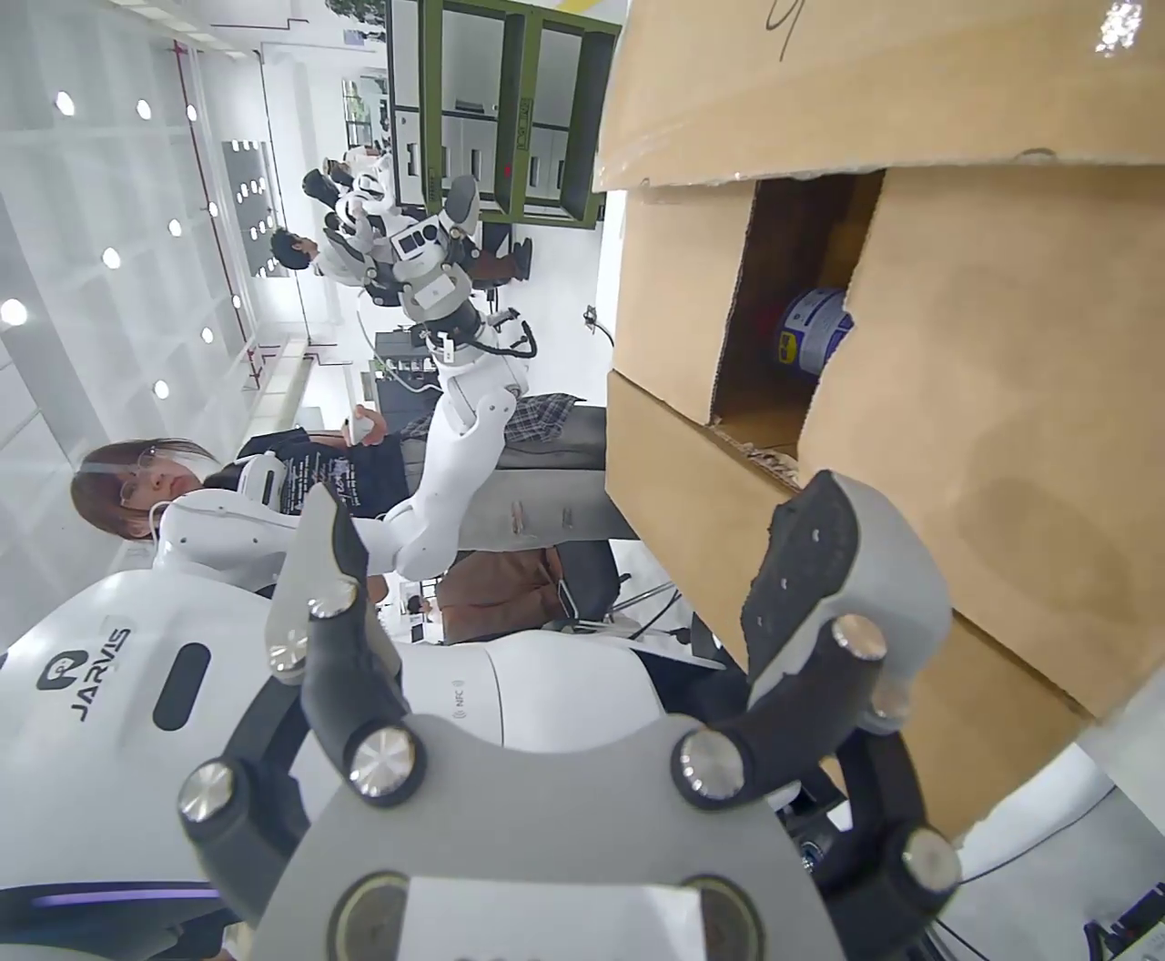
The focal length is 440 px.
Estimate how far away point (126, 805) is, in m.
0.252
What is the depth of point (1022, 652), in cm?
10.8
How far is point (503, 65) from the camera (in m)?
1.424
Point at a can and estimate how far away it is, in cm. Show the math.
Location: (811, 328)
Edge pixels: (786, 365), (838, 290)
Apparent size = √((838 − 786)² + (365 − 290)²) = 91 px
Real size ≈ 5.5 cm
Depth = focal length × real size / apparent size = 440 × 5.5 / 91 = 26.6 cm
